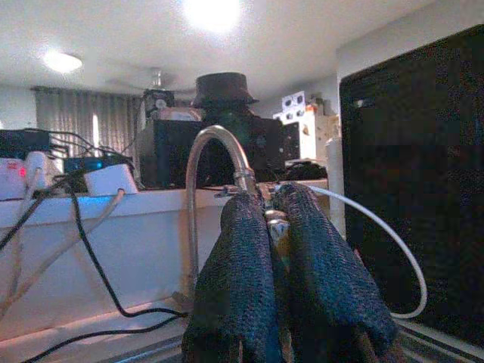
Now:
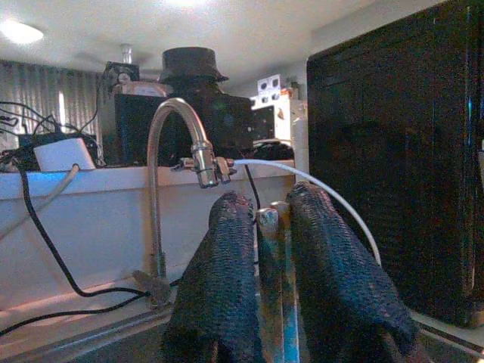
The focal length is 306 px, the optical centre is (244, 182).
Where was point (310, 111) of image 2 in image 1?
[344, 133]
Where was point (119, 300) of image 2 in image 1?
[157, 320]
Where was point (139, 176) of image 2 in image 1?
[178, 199]
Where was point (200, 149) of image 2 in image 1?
[242, 176]
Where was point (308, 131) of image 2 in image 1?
[342, 153]
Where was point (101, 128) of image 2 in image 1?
[139, 152]
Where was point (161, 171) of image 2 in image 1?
[199, 194]
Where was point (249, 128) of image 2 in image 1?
[281, 149]
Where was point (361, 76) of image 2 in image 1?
[394, 97]
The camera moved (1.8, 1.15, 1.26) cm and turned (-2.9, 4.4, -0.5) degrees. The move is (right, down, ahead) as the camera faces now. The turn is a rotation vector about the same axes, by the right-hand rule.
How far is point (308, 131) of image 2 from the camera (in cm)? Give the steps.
Same point in image 1: (342, 153)
Lens distortion: small
Corrected for the turn = (342, 153) rotated by (2.9, -4.4, 0.5) degrees = (317, 139)
Disparity in x = 317 - 308 = 9 px, too small to triangulate
Estimated depth ≈ 60.8 cm
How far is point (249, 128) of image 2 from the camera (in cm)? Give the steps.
Same point in image 1: (281, 149)
Lens distortion: small
Corrected for the turn = (281, 149) rotated by (2.9, -4.4, 0.5) degrees = (258, 134)
Disparity in x = 258 - 249 = 9 px, too small to triangulate
Estimated depth ≈ 72.3 cm
